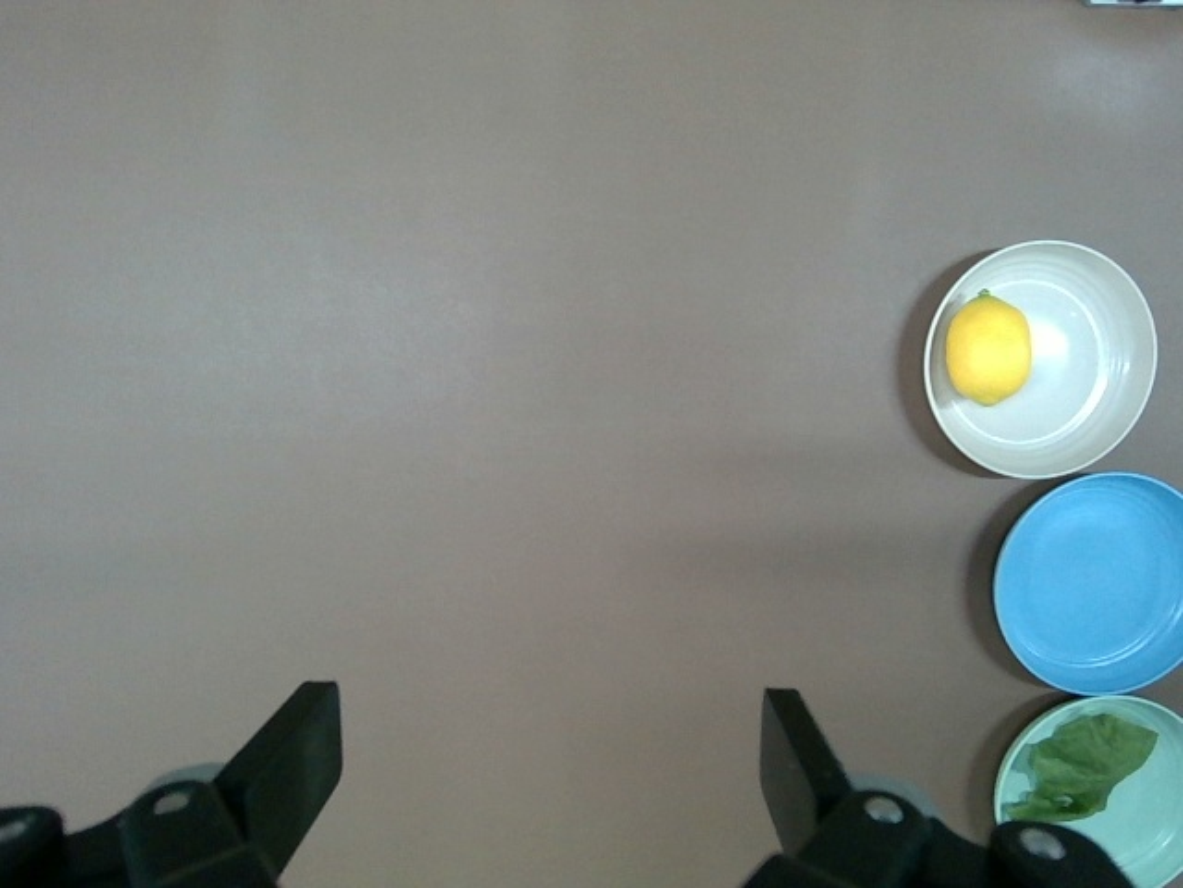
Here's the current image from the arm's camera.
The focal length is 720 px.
Question: Which is nearer to us in this shot, the lemon or the pale mint plate located at (1139, 824)?
Answer: That's the lemon.

Question: Before I go further, how long is the lemon, in centimetres?
Answer: I'd say 9.1 cm.

Question: How far away from the viewer does the blue plate located at (1091, 563) sit, in centimetres?
Answer: About 62.7 cm from the camera.

